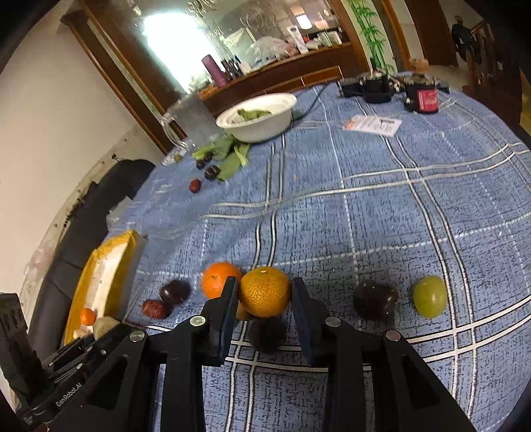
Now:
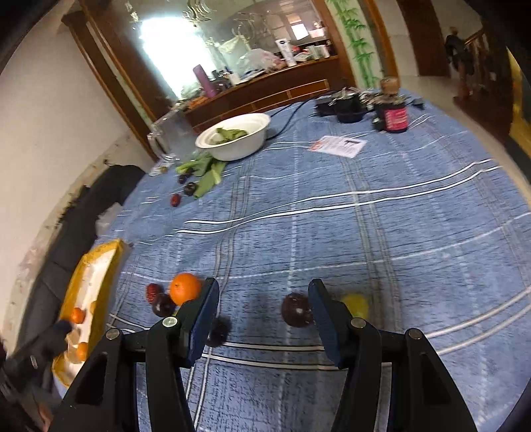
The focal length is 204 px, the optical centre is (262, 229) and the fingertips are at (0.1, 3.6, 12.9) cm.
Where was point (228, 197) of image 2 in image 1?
[261, 177]
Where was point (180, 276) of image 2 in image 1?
[214, 266]
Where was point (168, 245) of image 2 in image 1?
[191, 233]
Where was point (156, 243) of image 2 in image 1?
[175, 233]
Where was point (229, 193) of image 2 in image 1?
[262, 172]
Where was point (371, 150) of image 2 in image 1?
[409, 129]
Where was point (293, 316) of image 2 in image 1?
[374, 308]
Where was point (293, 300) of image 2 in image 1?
[373, 289]
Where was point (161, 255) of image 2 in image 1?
[182, 245]
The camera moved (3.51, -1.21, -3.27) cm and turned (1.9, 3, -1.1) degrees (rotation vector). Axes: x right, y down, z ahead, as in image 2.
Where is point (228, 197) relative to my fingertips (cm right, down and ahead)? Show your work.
Same point in image 1: (261, 177)
Lens distortion: small
With the camera's turn undone = (261, 177) rotated by (-1.9, -3, 1.1) degrees = (251, 184)
Parallax in x = 251 - 228 = 23 px
Pixels from centre = 251 - 262 = -11 px
Depth = (focal length * move right - pixels from centre * move ahead) / parallax = (204 * 3.51 - (-11) * (-3.27)) / 23 = (716.04 - 35.97) / 23 = 680.07 / 23 = 29.6 cm
Right of the camera = (x - centre x) * depth / focal length = (228 - 262) * 29.6 / 204 = -4.9 cm
Down from the camera = (y - centre y) * depth / focal length = (197 - 229) * 29.6 / 204 = -4.6 cm
From the fingertips = (right, down, depth) - fingertips = (-4.9, -4.6, 29.6) - (0.1, 3.6, 12.9) = (-5.0, -8.2, 16.7) cm
Between the fingers? no
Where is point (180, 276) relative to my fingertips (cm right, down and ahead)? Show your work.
Same point in image 1: (214, 266)
Lens distortion: too large to triangulate
Depth by eye ~ 19.4 cm
Right of the camera ~ -8.4 cm
Down from the camera ~ 4.8 cm
From the fingertips = (right, down, depth) - fingertips = (-8.4, 4.8, 19.4) - (0.1, 3.6, 12.9) = (-8.5, 1.2, 6.5) cm
Between the fingers? no
